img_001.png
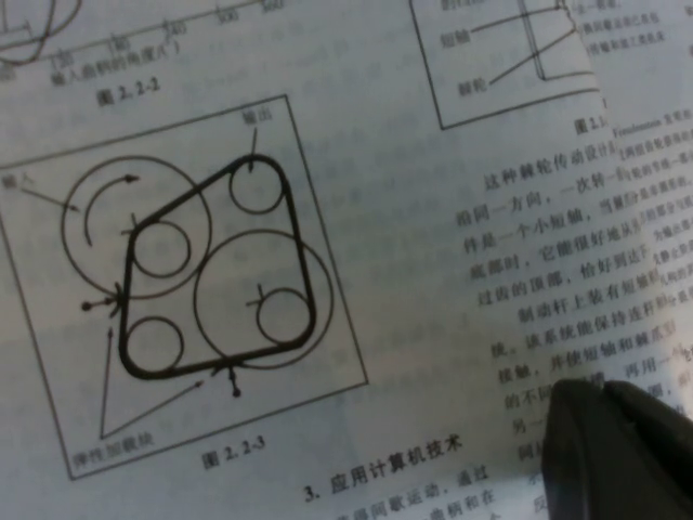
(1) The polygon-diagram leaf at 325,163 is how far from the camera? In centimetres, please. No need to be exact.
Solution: approx. 11 cm
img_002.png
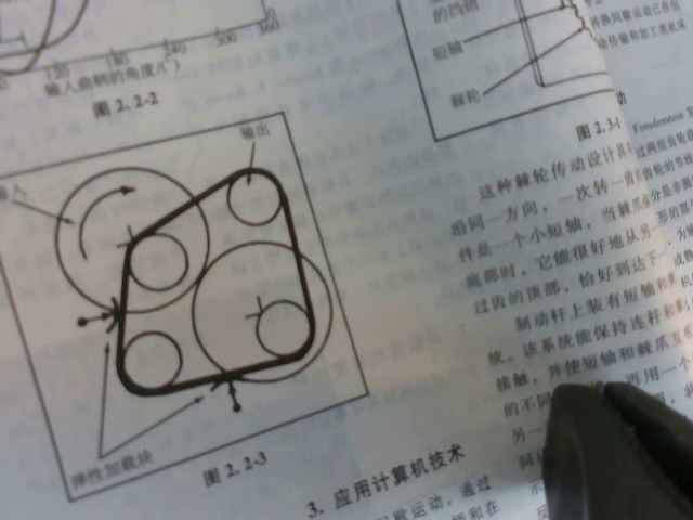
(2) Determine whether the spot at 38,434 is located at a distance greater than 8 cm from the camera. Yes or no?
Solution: yes
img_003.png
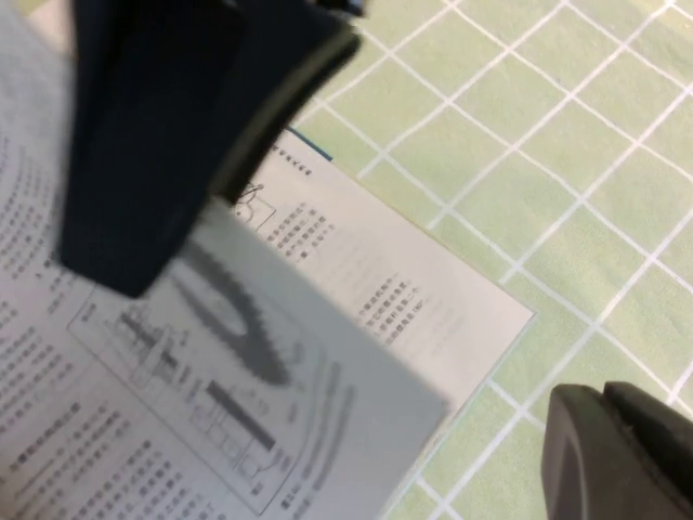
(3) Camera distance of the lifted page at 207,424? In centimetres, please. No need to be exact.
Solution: approx. 25 cm
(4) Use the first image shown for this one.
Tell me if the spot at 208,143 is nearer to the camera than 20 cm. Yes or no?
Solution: yes
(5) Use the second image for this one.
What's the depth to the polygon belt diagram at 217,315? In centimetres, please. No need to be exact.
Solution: approx. 11 cm
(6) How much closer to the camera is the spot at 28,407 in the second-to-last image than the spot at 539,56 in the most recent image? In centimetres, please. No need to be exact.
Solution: 26 cm
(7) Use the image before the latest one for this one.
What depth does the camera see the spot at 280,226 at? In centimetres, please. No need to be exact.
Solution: approx. 11 cm
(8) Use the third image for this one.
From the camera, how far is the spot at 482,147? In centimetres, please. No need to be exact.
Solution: approx. 33 cm
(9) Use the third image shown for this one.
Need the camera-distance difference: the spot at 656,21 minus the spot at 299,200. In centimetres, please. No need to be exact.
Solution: approx. 8 cm
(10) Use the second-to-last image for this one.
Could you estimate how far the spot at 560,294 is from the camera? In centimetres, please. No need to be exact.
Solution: approx. 12 cm
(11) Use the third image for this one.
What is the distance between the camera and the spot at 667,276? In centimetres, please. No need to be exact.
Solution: approx. 30 cm
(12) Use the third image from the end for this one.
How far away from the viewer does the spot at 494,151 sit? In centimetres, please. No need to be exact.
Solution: approx. 11 cm
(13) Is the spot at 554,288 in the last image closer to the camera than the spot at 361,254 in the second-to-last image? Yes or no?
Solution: no
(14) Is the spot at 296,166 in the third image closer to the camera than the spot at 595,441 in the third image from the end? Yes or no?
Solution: no
